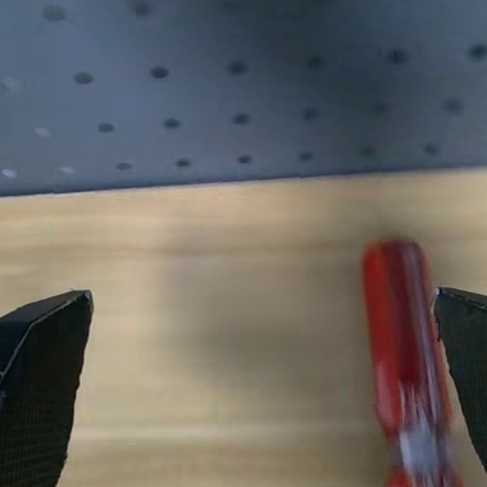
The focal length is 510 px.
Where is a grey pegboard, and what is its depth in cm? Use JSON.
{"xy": [19, 77], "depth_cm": 16.2}
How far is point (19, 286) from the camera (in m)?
0.185
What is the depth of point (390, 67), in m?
0.155
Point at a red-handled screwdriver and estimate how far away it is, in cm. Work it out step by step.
Pixel: (410, 381)
Edges: (376, 409), (447, 399)
Size in the image = sqrt((447 - 376)**2 + (409 - 399)**2) = 72 px
Real size ~ 2.2 cm
Depth = focal length * real size / size in the image = 510 * 2.2 / 72 = 15.6 cm
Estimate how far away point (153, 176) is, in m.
0.207
